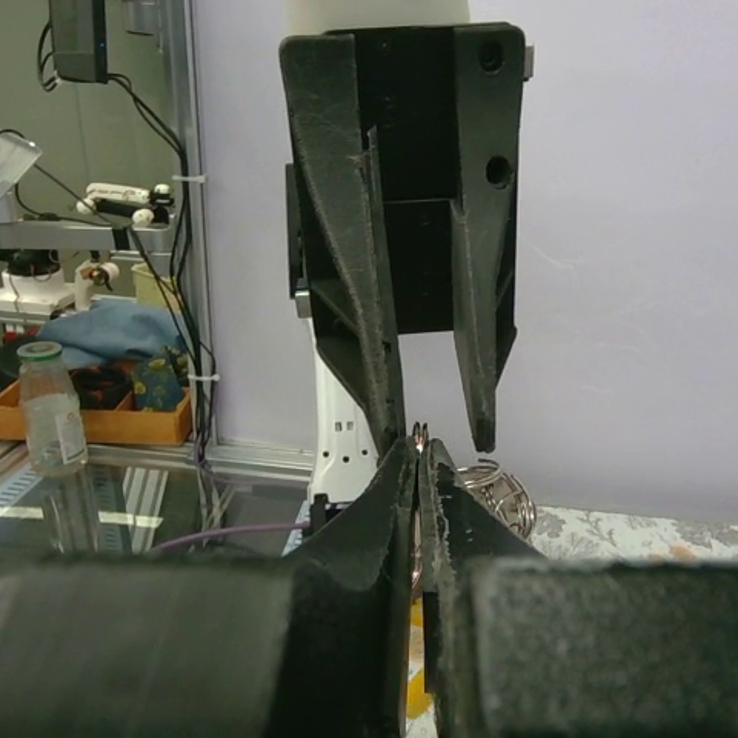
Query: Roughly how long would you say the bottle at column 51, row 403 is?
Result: 17.1 centimetres.
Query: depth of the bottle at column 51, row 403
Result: 73.0 centimetres.
